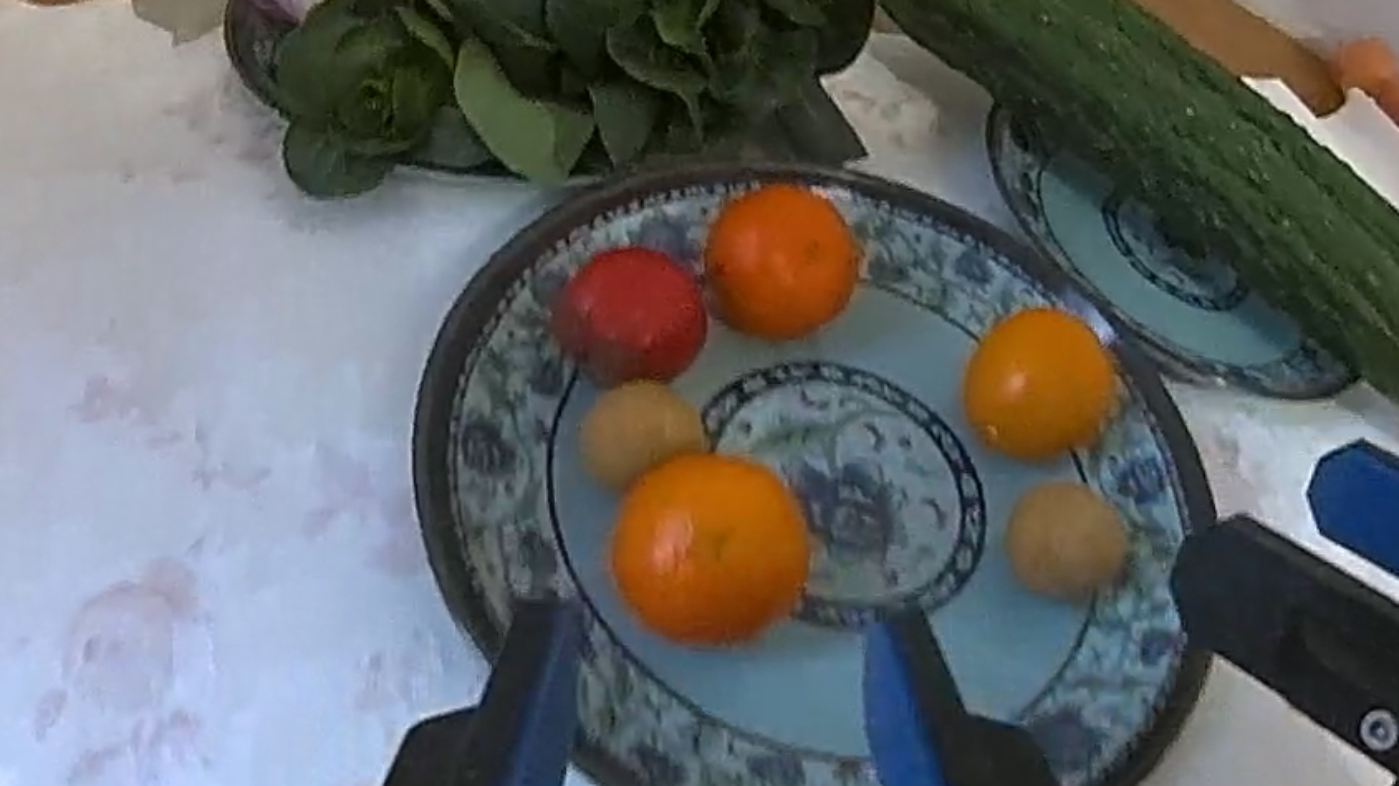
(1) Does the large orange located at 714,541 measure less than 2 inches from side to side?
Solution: yep
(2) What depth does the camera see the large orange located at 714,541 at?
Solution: 6.7 inches from the camera.
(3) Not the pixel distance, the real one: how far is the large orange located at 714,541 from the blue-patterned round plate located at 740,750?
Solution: Approximately 1.5 inches.
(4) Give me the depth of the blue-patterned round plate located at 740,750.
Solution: About 6.8 inches from the camera.
